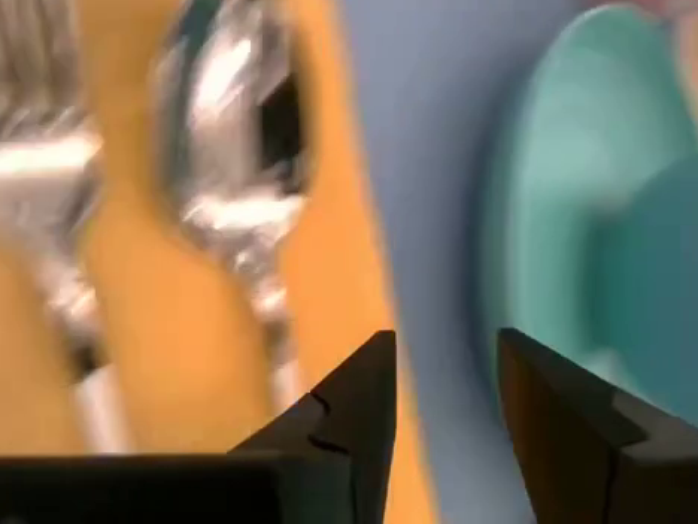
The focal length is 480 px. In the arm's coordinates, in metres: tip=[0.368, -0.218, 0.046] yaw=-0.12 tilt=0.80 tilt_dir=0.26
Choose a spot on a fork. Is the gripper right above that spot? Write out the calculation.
Fork: at (17, 138)
Going straight down, the gripper lands at: (305, 311)
Offset right in the picture ≈ -0.070 m
Offset up in the picture ≈ 0.045 m
Picture right, in the arm's axes = (cos(yaw), sin(yaw)) = (cos(-0.12), sin(-0.12)) = (0.993, -0.120)
Picture up, in the arm's axes = (-sin(yaw), cos(yaw)) = (0.120, 0.993)
Move = offset right · picture right + offset up · picture up = -0.070 · (0.993, -0.120) + 0.045 · (0.120, 0.993) = (-0.064, 0.053) m
Target = tip + move = (0.368, -0.218) + (-0.064, 0.053) = (0.304, -0.165) m
Distance to move = √((-0.064)² + 0.053²) = 0.083 m
Lined up (within 0.02 m)? 0.083 ≥ 0.02, so no
